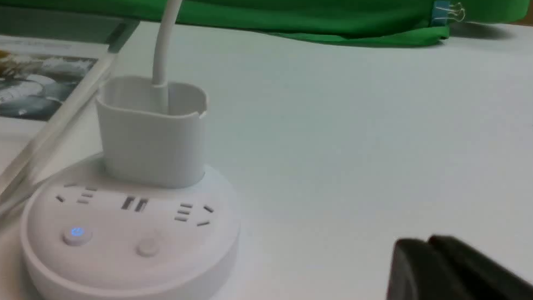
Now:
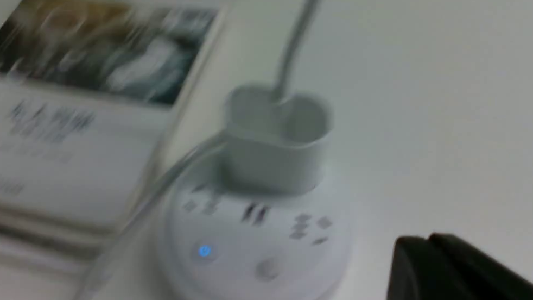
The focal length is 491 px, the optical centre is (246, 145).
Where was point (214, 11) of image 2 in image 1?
[96, 59]
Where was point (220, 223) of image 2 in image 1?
[93, 211]
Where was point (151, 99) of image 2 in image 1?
[21, 116]
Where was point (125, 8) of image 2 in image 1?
[3, 54]
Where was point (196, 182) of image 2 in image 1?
[69, 180]
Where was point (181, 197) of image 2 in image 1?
[50, 191]
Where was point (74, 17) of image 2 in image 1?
out of view
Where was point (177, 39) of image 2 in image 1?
[55, 76]
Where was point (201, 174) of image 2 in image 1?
[75, 174]
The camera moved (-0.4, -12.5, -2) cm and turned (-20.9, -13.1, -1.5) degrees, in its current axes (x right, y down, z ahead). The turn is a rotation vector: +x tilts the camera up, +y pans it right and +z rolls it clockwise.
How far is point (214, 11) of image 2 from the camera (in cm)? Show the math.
Same point in image 1: (96, 59)
Lens distortion: small
Corrected for the turn = (96, 59) rotated by (20.9, 13.1, 1.5) degrees = (206, -143)
Shift in y = -143 - 11 = -154 px
Pixels from centre = -143 - 145 = -288 px
Depth = (focal length × move down - pixels from centre × move ahead) / shift = (491 × (-12.5) - (-288) × (-2)) / (-154) = (-6137.5 - 576) / (-154) = -6713.5 / (-154) = 43.6 cm
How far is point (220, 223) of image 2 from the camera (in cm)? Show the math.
Same point in image 1: (93, 211)
Lens distortion: small
Corrected for the turn = (93, 211) rotated by (20.9, 13.1, 1.5) degrees = (210, 27)
Shift in y = 27 - 223 = -196 px
Pixels from centre = 27 - 145 = -118 px
Depth = (focal length × move down - pixels from centre × move ahead) / shift = (491 × (-12.5) - (-118) × (-2)) / (-196) = (-6137.5 - 236) / (-196) = -6373.5 / (-196) = 32.5 cm
